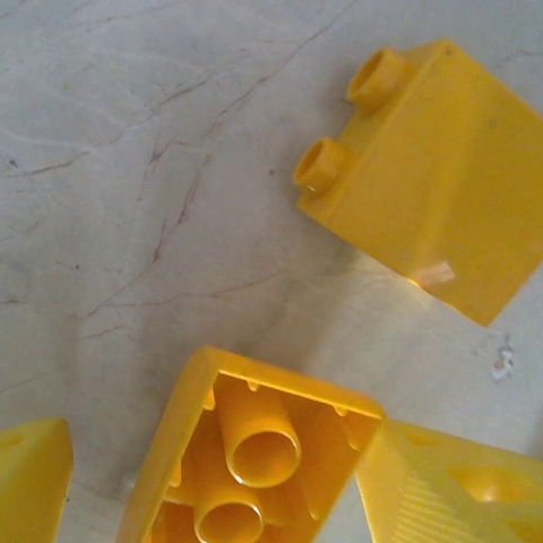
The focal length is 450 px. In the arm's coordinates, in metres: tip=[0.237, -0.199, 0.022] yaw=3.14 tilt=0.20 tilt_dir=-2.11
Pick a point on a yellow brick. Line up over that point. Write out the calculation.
Yellow brick: at (244, 447)
Going straight down, the gripper lands at: (213, 441)
Gap right in the picture ≈ 0.004 m
Gap up in the picture ≈ 0.007 m
Picture right, in the arm's axes = (cos(yaw), sin(yaw)) = (cos(3.14), sin(3.14)) = (-1.000, 0.002)
Picture up, in the arm's axes = (-sin(yaw), cos(yaw)) = (-0.002, -1.000)
Move = gap right · picture right + gap up · picture up = 0.004 · (-1.000, 0.002) + 0.007 · (-0.002, -1.000) = (-0.004, -0.007) m
Target = tip + move = (0.237, -0.199) + (-0.004, -0.007) = (0.233, -0.206) m
Length of the move = √((-0.004)² + (-0.007)²) = 0.008 m
Lined up before moving (within 0.02 m)? 0.008 < 0.02, so yes
